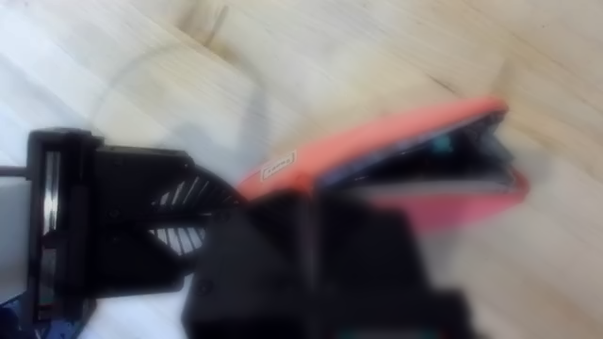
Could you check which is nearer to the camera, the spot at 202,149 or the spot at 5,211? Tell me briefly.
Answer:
The spot at 5,211 is closer.
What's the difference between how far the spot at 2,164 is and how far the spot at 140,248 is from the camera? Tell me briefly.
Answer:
Looks like 208 millimetres.
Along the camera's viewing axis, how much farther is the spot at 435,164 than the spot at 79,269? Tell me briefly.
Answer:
Depth difference is 101 millimetres.
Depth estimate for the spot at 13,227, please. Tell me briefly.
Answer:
Its depth is about 157 millimetres.
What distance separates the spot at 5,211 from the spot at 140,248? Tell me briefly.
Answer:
approx 60 millimetres
